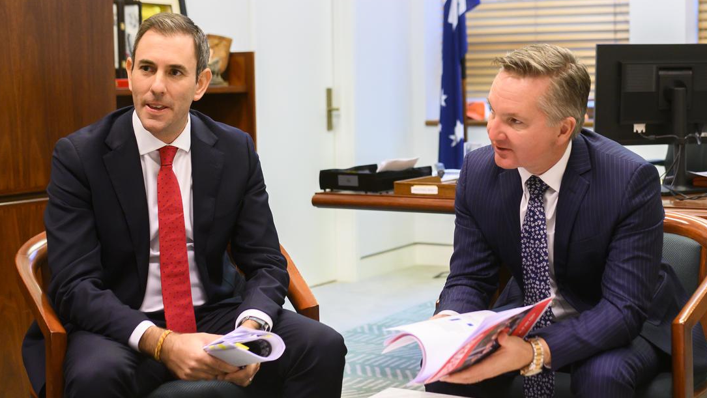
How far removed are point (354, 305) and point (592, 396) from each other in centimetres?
329

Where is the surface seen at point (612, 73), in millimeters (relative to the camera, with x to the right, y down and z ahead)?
(993, -483, 3519)

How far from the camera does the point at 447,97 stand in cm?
607

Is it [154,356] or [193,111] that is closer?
[154,356]

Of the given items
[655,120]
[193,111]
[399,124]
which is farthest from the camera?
[399,124]

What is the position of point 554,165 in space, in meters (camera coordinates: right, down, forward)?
(0.46, -0.08, 2.09)

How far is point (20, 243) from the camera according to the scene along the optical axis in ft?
9.80

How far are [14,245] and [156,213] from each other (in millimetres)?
910

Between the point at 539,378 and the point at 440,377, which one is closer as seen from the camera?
the point at 440,377

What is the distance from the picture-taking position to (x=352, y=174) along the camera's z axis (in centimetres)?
371

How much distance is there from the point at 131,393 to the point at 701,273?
1.40 m

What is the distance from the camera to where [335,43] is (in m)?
5.72

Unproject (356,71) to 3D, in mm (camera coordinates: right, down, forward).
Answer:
(16, -796, 5732)

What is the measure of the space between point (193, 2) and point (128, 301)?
2740mm

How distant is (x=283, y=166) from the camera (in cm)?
533

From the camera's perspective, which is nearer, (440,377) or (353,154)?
(440,377)

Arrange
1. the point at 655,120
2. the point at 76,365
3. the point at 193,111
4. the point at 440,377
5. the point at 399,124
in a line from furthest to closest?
the point at 399,124
the point at 655,120
the point at 193,111
the point at 76,365
the point at 440,377

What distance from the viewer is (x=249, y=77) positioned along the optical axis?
4352 millimetres

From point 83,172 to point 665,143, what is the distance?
2241 millimetres

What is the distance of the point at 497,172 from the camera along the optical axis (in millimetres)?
2189

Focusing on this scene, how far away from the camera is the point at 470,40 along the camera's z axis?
6.53 metres

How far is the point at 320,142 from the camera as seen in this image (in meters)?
5.66

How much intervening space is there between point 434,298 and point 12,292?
9.36ft
